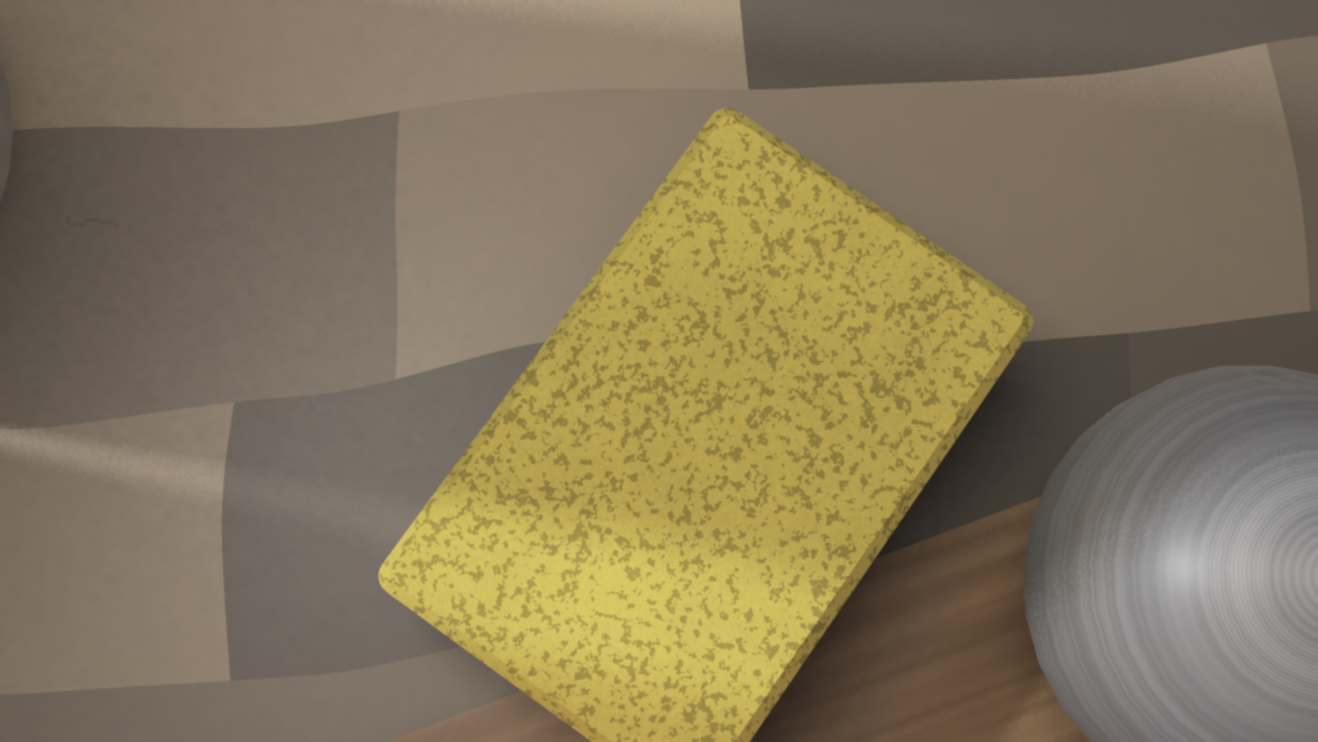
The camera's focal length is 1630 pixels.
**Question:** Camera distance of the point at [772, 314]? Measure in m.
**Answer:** 0.26m.

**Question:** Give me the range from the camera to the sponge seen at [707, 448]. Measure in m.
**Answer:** 0.26m.

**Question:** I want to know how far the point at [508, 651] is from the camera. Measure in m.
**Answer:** 0.25m.

